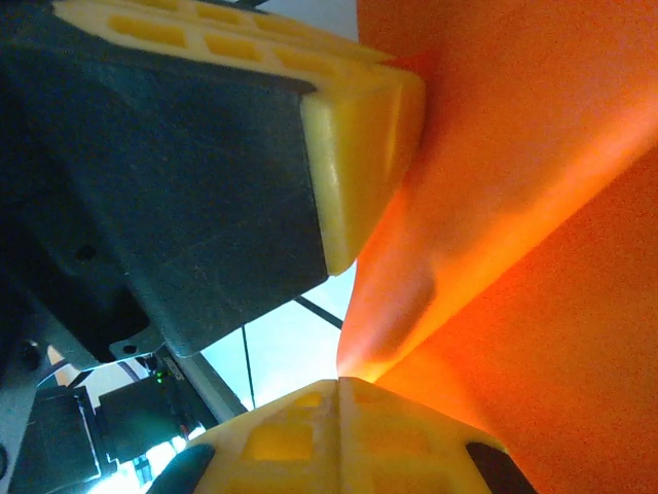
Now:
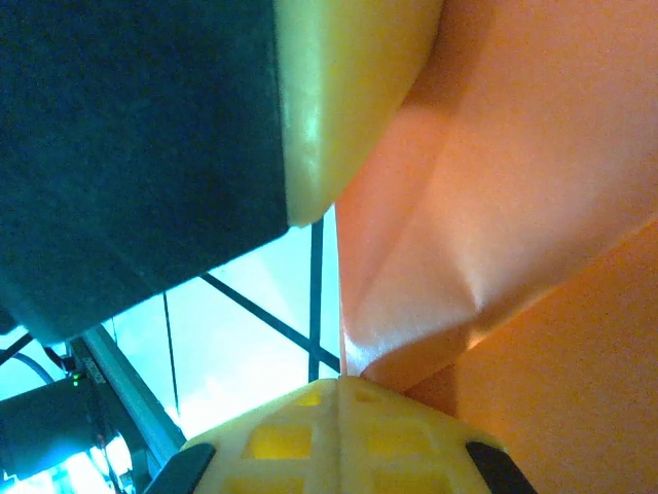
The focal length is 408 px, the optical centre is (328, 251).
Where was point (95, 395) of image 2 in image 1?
[176, 391]
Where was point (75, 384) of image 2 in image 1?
[159, 381]
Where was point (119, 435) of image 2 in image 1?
[200, 425]
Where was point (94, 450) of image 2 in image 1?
[176, 439]
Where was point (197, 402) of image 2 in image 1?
[271, 394]
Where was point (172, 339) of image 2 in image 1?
[246, 339]
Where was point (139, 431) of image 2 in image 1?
[217, 422]
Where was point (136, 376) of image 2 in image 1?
[213, 372]
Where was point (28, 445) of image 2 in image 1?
[126, 433]
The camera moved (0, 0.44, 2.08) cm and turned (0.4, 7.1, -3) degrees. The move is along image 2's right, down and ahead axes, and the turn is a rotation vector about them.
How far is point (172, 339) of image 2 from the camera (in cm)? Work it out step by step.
Same point in image 1: (246, 339)
Lens distortion: small
With the camera's turn undone = (246, 339) rotated by (-0.4, -7.1, 3) degrees = (187, 339)
Disparity in x = 187 − 172 = 15 px
Pixels from centre = 187 − 328 = -141 px
Depth = (focal length × move right − pixels from centre × move ahead) / disparity = (408 × 0 − (-141) × 2.08) / 15 = (0 − (-293.28)) / 15 = 293.28 / 15 = 19.6 cm
